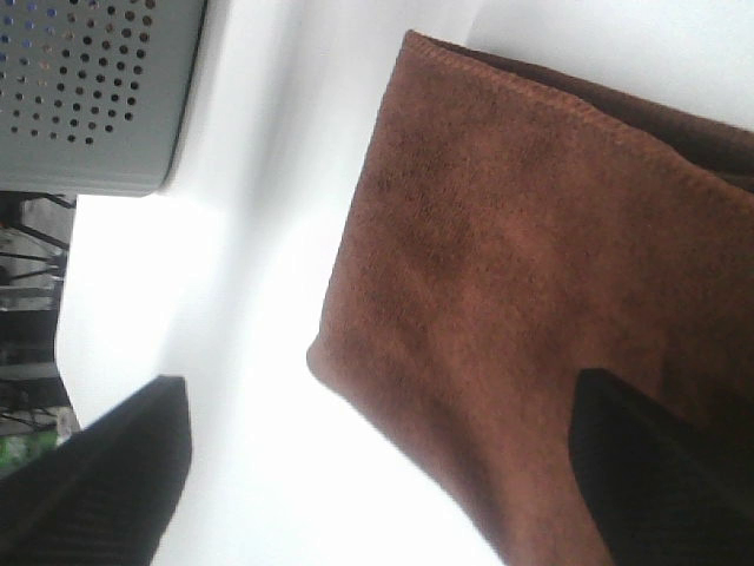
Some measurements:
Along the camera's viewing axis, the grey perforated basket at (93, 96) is 13.0in out.
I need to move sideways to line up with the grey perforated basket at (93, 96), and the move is 6.0in to the left.
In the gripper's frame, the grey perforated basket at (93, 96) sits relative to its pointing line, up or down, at 1.6in up.
